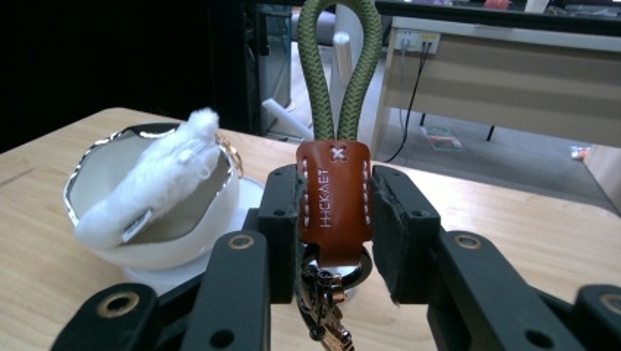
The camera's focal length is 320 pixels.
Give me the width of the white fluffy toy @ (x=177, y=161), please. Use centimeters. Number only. 3.5
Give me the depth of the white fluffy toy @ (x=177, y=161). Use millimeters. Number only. 216
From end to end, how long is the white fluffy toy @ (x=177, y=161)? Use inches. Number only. 4.6
